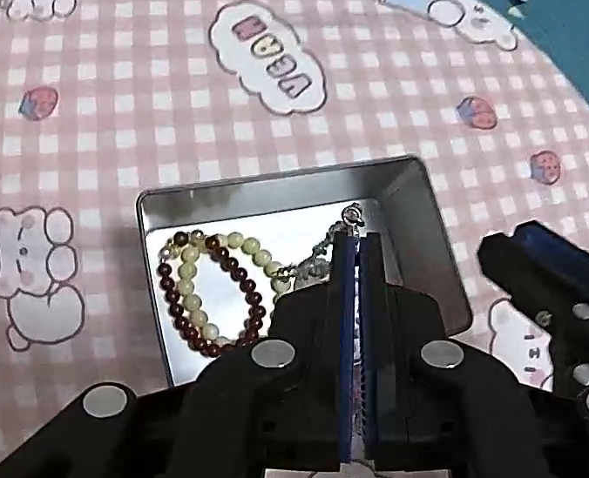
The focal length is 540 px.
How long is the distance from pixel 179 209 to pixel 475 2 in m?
0.305

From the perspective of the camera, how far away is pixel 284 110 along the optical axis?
33.2 cm

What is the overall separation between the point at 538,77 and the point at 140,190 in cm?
31.4

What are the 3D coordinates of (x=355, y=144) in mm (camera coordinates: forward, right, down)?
(336, 39, -60)

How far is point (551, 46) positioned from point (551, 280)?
30.78 inches

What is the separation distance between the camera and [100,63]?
312mm

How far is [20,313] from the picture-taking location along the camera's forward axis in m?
0.266

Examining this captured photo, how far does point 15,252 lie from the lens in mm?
273

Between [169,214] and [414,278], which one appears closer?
[169,214]

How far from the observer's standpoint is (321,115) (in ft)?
1.104

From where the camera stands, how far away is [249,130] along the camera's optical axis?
0.323 m

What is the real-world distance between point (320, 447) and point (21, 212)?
0.263 metres

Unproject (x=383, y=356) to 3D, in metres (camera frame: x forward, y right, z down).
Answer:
(0.085, 0.014, 0.019)

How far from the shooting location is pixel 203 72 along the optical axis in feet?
1.071

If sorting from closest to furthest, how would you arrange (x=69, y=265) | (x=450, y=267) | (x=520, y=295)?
1. (x=520, y=295)
2. (x=450, y=267)
3. (x=69, y=265)

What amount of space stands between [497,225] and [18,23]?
0.352 meters

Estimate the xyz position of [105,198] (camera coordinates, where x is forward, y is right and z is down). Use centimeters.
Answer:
(29.3, -10.8, -1.9)

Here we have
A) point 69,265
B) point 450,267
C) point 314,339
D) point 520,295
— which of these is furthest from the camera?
point 69,265

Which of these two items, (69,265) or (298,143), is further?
(298,143)

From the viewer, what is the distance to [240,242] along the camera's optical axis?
294mm

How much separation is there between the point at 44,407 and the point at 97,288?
0.244 ft

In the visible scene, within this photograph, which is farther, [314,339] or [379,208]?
[379,208]

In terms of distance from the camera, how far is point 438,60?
14.53 inches
